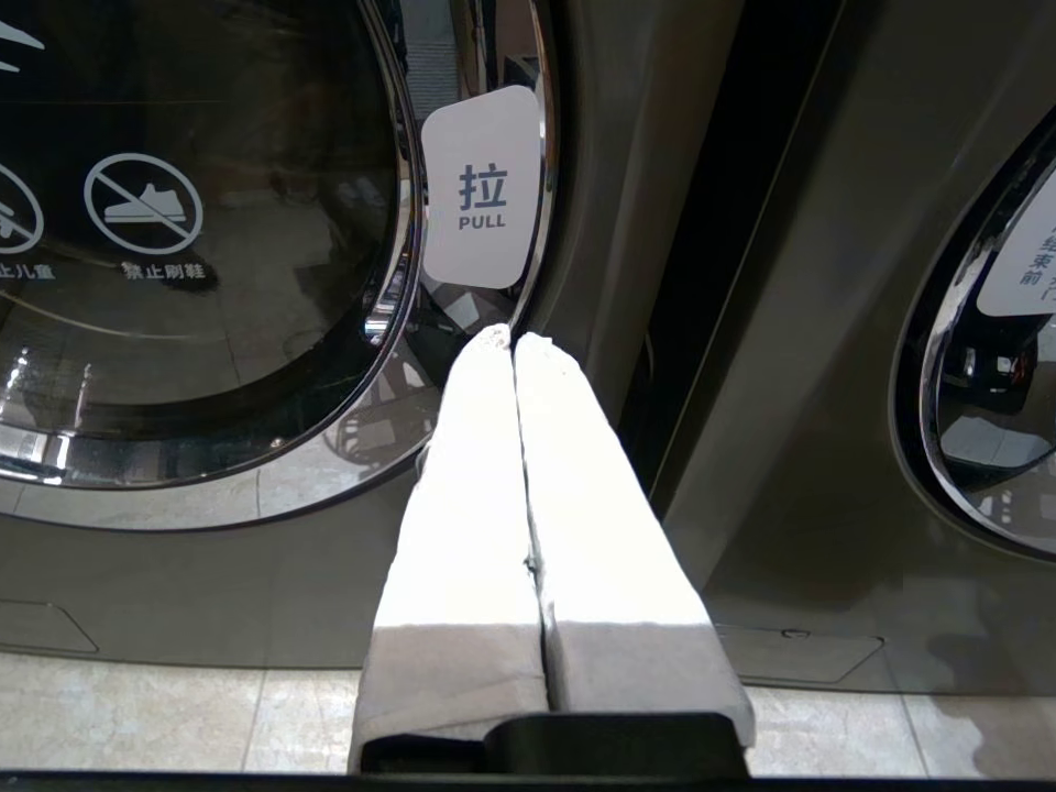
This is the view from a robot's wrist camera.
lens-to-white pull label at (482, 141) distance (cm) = 30
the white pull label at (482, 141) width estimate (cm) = 5
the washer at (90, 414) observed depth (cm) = 45
